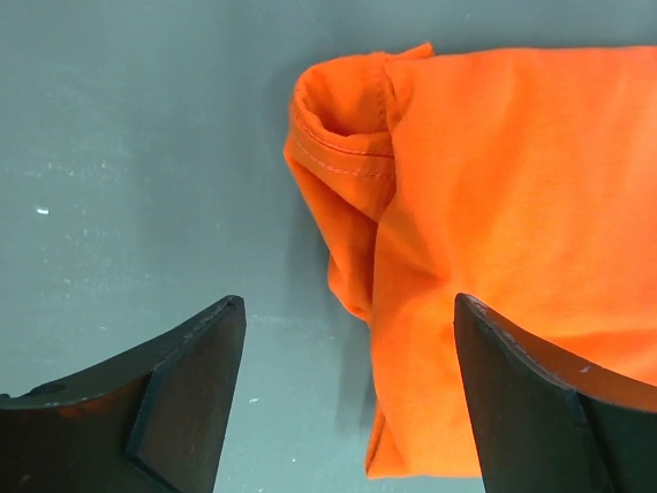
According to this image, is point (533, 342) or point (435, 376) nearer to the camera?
point (533, 342)

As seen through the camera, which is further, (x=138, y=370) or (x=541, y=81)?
(x=541, y=81)

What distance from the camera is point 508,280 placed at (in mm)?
178

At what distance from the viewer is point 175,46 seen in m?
0.171

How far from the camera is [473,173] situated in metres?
0.165

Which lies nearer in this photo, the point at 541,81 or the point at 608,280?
the point at 541,81

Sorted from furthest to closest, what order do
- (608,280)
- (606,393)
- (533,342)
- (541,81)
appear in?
(608,280) → (541,81) → (533,342) → (606,393)

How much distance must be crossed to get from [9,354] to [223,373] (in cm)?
12.5

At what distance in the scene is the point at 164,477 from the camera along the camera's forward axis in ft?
0.286

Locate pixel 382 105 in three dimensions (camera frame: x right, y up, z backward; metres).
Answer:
(0.020, 0.053, -0.167)

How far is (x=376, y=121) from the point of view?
17.0 centimetres

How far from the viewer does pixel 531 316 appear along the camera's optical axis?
0.603 ft

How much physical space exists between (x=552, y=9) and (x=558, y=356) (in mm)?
162

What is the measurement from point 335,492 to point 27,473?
207 mm

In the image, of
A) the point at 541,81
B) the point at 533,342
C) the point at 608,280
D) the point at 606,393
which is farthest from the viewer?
the point at 608,280

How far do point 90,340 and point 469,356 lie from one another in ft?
0.518

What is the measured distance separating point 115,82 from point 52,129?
0.030 metres

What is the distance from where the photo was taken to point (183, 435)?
0.097m

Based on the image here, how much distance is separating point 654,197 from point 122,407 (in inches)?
8.28

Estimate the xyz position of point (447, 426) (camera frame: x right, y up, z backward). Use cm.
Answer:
(4.9, -7.4, -18.2)

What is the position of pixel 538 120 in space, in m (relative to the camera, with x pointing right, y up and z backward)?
(0.079, 0.048, -0.166)

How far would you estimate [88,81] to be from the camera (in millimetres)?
170

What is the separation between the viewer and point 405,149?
0.524 feet
